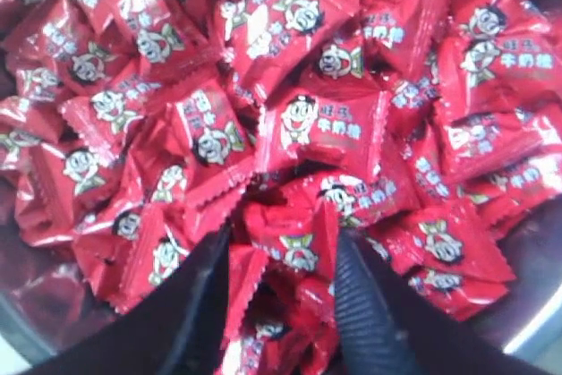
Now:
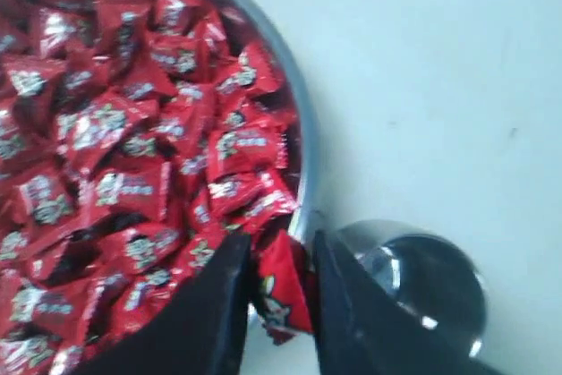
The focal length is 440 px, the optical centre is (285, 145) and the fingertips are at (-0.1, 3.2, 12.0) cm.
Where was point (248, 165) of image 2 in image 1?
[512, 100]
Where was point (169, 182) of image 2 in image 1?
[386, 121]
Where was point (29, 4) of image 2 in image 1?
out of view
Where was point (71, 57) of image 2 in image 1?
out of view
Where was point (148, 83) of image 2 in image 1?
out of view
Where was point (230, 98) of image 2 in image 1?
out of view
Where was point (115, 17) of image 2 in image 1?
out of view
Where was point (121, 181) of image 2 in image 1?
[316, 112]
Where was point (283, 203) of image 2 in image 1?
out of view
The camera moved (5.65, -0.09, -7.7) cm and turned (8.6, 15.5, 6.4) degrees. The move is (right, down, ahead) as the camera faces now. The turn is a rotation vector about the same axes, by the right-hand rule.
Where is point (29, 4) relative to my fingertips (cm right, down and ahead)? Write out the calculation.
In image 1: out of view, so can't triangulate
Depth by eye ~ 23.2 cm
Right of the camera ~ -13.3 cm
Down from the camera ~ -7.4 cm
From the fingertips = (right, down, depth) - fingertips = (-13.3, -7.4, 23.2) - (-0.1, 3.2, 12.0) = (-13.2, -10.6, 11.2) cm
Between the fingers? no
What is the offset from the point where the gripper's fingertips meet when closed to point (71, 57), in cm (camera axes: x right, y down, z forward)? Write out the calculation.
In image 1: out of view, so can't triangulate
Depth by eye ~ 23.1 cm
Right of the camera = (x - centre x) * depth / focal length = (71 - 285) * 23.1 / 440 = -11.2 cm
Down from the camera = (y - centre y) * depth / focal length = (57 - 145) * 23.1 / 440 = -4.6 cm
From the fingertips = (right, down, depth) - fingertips = (-11.2, -4.6, 23.1) - (-0.1, 3.2, 12.0) = (-11.1, -7.8, 11.1) cm
Between the fingers? no
